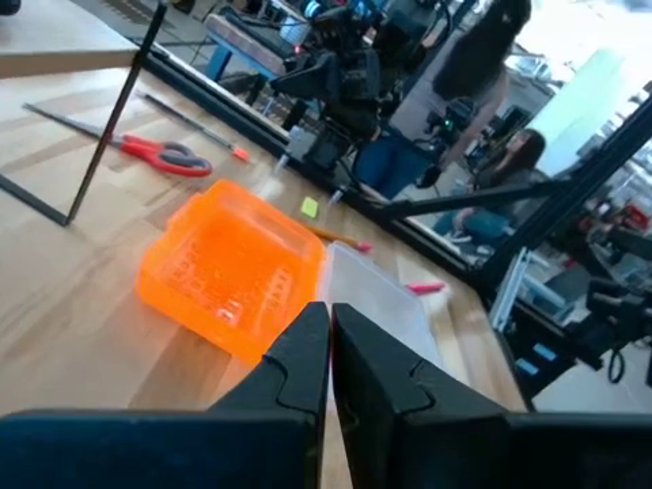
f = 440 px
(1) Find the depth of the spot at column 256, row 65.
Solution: 183.8 centimetres
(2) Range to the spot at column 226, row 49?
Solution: 186.0 centimetres
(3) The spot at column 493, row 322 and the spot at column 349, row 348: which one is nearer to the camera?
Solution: the spot at column 349, row 348
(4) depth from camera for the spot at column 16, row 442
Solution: 3.3 centimetres
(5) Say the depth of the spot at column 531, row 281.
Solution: 225.3 centimetres
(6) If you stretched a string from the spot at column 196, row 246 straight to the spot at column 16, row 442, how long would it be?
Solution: 38.3 centimetres
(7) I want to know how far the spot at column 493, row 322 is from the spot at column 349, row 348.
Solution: 69.9 centimetres
